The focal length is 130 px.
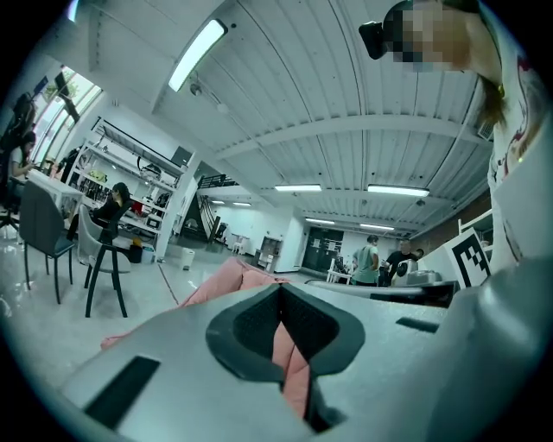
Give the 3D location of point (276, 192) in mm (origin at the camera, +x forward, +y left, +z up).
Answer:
(4511, 85, 984)

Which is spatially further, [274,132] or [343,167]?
[343,167]

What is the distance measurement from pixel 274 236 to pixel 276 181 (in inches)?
82.58

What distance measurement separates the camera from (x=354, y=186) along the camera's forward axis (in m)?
2.986

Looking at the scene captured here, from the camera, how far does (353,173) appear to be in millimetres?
2543

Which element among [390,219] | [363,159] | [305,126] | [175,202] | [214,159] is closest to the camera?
[305,126]

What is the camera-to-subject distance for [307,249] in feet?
18.009

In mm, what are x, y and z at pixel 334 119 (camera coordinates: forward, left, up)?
(1510, -801, 1436)

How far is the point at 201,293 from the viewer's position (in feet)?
1.595

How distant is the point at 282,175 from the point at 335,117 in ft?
6.828

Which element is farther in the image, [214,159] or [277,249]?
[277,249]

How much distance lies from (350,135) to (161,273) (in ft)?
12.425

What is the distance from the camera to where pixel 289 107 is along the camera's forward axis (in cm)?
156.5

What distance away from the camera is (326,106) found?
1.394 metres

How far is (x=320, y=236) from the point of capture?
215.10 inches

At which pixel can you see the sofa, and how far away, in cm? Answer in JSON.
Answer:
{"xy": [225, 274], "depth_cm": 60.7}

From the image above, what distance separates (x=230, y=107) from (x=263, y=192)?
3170 mm

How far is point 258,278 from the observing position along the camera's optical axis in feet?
2.101
